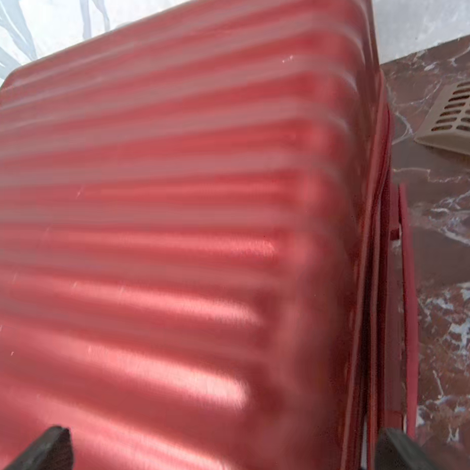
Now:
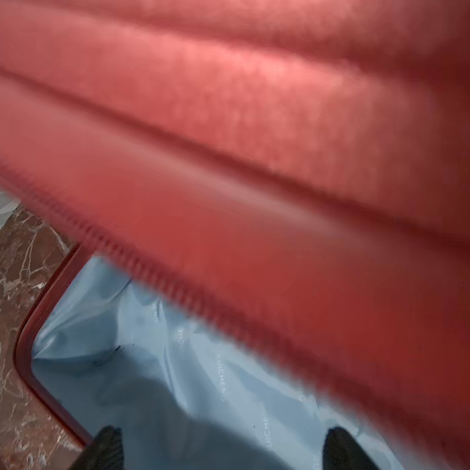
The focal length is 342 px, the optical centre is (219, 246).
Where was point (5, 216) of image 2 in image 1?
out of view
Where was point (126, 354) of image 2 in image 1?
hidden
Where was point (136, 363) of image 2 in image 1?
hidden
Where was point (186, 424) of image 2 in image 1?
out of view
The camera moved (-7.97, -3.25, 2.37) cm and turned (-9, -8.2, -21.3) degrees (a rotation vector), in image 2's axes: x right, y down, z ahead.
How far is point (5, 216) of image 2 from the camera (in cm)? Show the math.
Same point in image 1: out of view, so can't triangulate
Depth ≈ 74.2 cm
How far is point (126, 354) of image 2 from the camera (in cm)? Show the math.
Same point in image 1: hidden, so can't triangulate
Depth ≈ 44.7 cm
